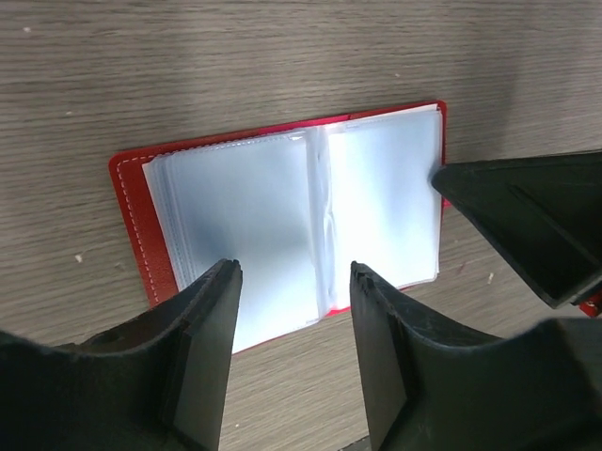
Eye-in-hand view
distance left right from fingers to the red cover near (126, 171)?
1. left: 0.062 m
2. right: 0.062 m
1
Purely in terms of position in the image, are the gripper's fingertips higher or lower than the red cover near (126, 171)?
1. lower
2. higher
1
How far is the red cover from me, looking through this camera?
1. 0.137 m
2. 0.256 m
1
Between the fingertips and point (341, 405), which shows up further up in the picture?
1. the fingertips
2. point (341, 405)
1
